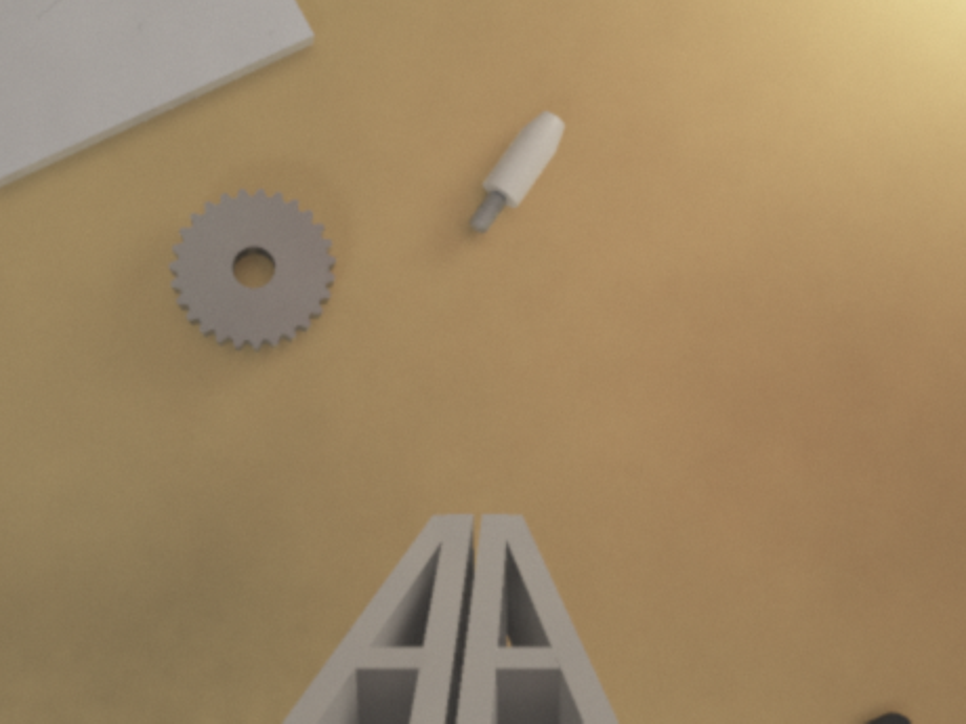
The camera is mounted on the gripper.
1. How far am I from the gear, measured at the fingertips, in cm? No need to be exact. Don't use digits.
Seventeen centimetres.
2. Should you shift left or right to be lined up with the surface at (x=946, y=204)?
Right.
3. how far till the fingertips are even with the plug
(in cm) No need to be exact. Don't use digits.
Eighteen centimetres.
4. Estimate how far from the lens the surface at (x=946, y=204) is. (in cm) No need to be exact. Don't use digits.
Thirty-six centimetres.
